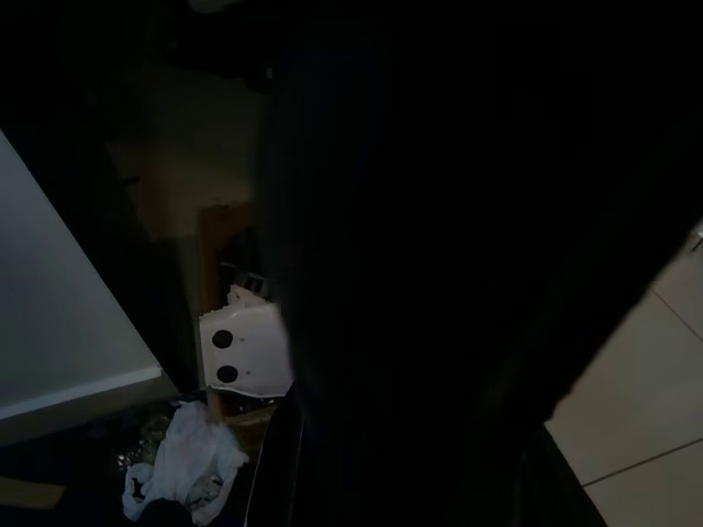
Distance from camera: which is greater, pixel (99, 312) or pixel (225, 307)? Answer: pixel (225, 307)
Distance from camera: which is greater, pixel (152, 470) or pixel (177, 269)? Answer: pixel (177, 269)
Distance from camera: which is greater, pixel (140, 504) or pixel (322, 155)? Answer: pixel (140, 504)
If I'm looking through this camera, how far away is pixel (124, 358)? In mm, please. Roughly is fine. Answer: 708 mm
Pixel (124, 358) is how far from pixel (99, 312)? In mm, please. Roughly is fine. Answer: 129 mm
